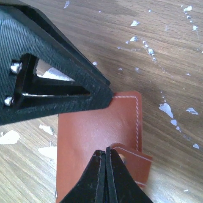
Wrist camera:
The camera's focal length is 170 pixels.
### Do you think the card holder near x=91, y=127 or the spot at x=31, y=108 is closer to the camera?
The spot at x=31, y=108

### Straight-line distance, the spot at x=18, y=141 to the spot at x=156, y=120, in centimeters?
15.3 cm

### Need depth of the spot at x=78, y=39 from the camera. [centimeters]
17.4 cm

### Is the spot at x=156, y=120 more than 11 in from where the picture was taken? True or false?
False

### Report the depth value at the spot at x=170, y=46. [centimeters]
13.8 cm

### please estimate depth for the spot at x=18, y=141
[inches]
7.4 in

